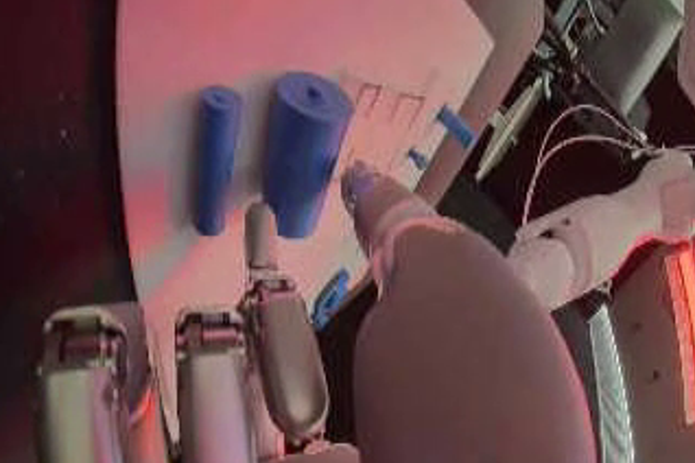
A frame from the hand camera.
Estimate the actual length of the thin blue bar.
A. 4.7 cm
B. 2.4 cm
Answer: A
Kindly provide the distance between the thin blue bar and the thick blue cylinder.
A. 7.1 cm
B. 3.3 cm
Answer: B
